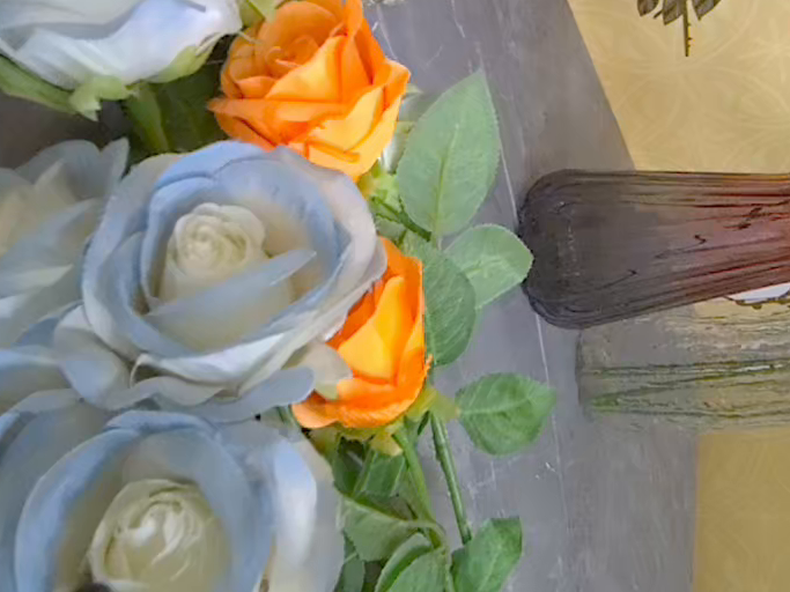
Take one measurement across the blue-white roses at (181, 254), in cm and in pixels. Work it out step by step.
Actual span ~ 5.8 cm
Edge pixels: (177, 408), (185, 155)
Apparent span = sqrt((185 - 177)**2 + (408 - 155)**2) = 253 px
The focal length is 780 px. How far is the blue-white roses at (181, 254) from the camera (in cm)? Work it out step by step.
Depth = focal length * actual span / apparent span = 780 * 5.8 / 253 = 17.9 cm
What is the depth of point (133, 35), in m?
0.185
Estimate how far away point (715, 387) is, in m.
0.551
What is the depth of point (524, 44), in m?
0.581
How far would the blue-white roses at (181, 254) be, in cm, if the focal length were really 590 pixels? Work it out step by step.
Depth = focal length * actual span / apparent span = 590 * 5.8 / 253 = 13.5 cm
